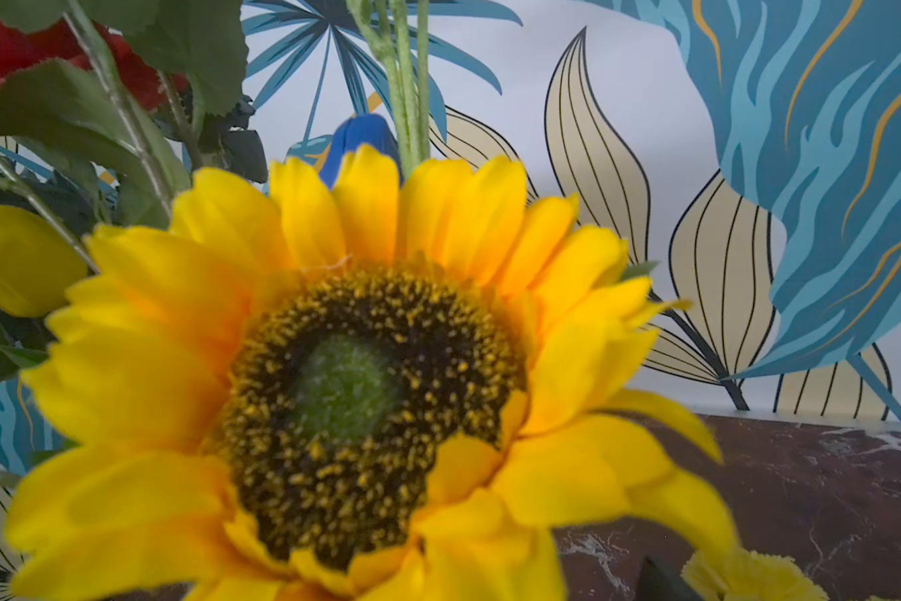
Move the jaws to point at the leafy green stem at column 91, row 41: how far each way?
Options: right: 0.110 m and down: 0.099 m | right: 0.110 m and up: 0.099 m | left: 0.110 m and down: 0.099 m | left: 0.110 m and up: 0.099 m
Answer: left: 0.110 m and up: 0.099 m
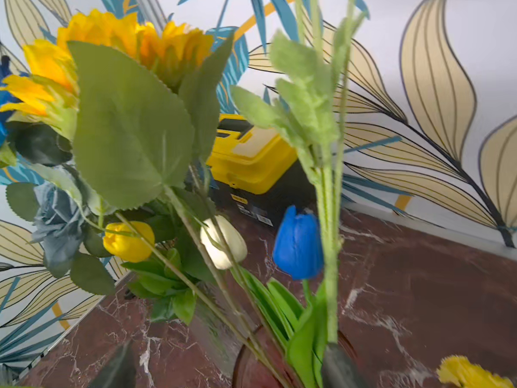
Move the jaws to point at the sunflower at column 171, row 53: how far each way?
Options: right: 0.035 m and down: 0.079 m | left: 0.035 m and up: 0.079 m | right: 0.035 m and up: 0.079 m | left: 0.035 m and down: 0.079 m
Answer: left: 0.035 m and up: 0.079 m
